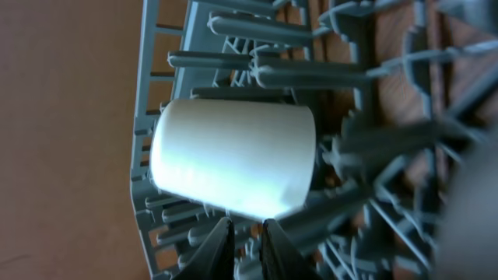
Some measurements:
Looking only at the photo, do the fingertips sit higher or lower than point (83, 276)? higher
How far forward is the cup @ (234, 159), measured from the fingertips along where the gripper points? roughly 4.7 centimeters
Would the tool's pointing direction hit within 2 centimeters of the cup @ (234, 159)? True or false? true
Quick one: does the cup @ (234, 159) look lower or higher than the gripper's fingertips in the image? higher
